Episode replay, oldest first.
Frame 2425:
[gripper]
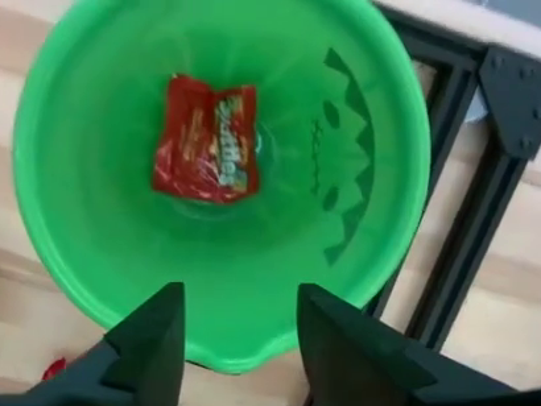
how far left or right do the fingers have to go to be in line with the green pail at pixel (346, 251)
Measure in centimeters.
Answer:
Measured left/right from the fingertips, the green pail at pixel (346, 251) sits 5.5 cm to the right.
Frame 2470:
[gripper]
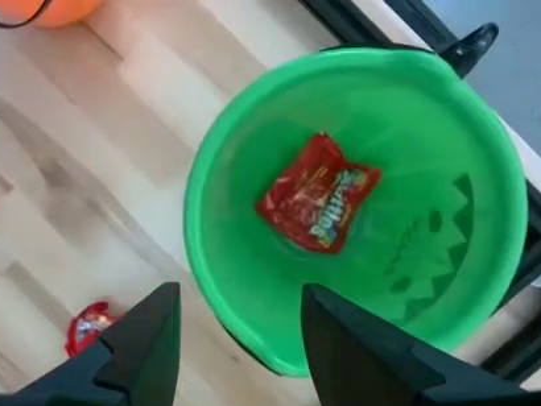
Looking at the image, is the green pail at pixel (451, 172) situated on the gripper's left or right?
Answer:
The green pail at pixel (451, 172) lies to the gripper's right.
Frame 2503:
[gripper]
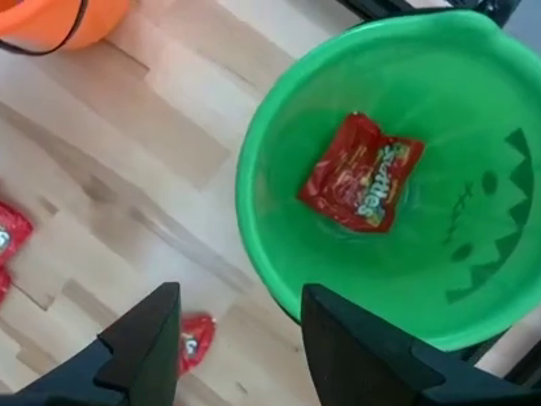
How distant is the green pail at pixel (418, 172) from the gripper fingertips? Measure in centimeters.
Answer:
The separation between the fingertips and the green pail at pixel (418, 172) measures 26.8 cm.
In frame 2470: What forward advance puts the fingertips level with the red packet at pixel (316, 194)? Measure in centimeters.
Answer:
The remaining forward travel before the fingers are even with the red packet at pixel (316, 194) is 22.1 cm.
